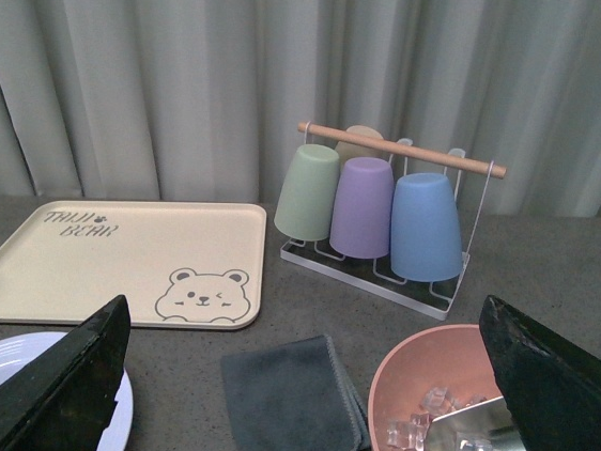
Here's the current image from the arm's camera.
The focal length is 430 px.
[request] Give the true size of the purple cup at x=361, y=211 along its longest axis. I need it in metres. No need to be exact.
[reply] 0.12 metres
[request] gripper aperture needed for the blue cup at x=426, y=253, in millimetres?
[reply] 70 millimetres
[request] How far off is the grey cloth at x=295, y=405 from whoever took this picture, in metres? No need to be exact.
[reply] 0.40 metres
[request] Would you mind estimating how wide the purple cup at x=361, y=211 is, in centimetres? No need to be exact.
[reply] 6 centimetres
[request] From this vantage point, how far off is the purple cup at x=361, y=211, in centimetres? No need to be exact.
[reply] 49 centimetres
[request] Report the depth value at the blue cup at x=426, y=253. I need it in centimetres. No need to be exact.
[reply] 46 centimetres
